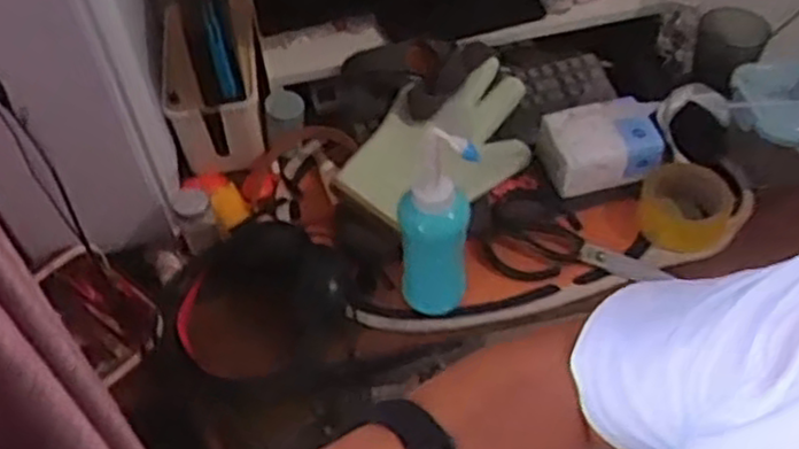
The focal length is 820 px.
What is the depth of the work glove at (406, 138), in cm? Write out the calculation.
Edges: (336, 176), (516, 109)
Actual size ≈ 23.4 cm
Size in the image = √((516 - 336)² + (176 - 109)²) = 192 px
Depth = focal length · actual size / size in the image = 820 · 23.4 / 192 = 99.9 cm
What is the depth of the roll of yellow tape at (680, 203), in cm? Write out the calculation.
Edges: (637, 206), (735, 206)
Actual size ≈ 11.6 cm
Size in the image = 735 - 637 = 98 px
Depth = focal length · actual size / size in the image = 820 · 11.6 / 98 = 97.1 cm
